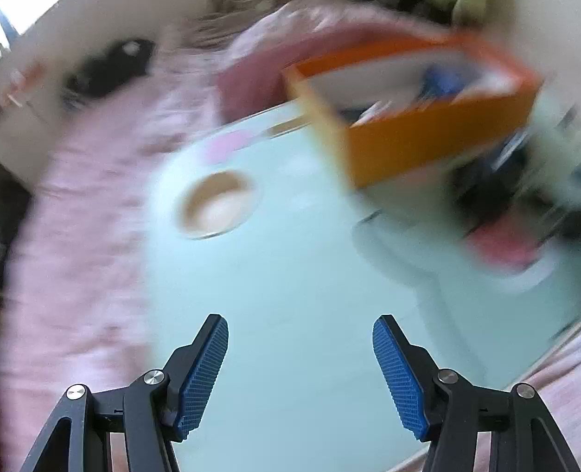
Query: orange box visible? True or false?
Result: True
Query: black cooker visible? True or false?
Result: False
